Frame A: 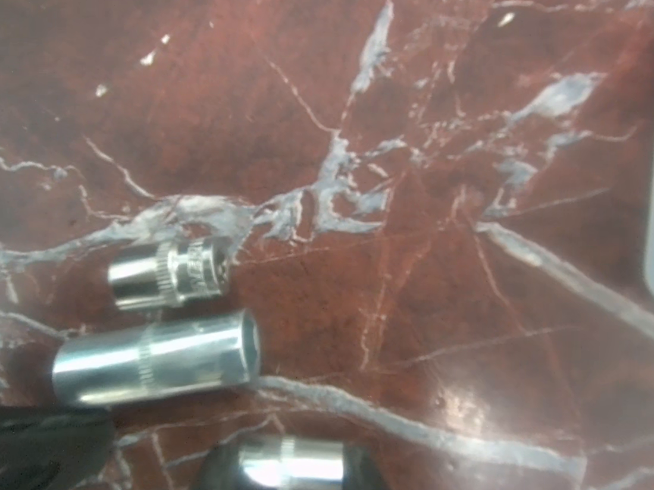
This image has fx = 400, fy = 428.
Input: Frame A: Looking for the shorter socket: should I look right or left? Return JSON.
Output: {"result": "left"}
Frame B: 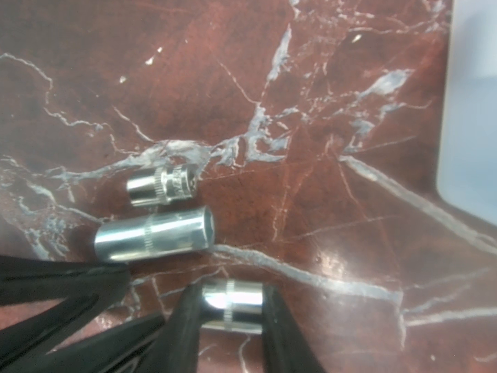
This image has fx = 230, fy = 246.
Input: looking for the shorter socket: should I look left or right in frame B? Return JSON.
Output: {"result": "left"}
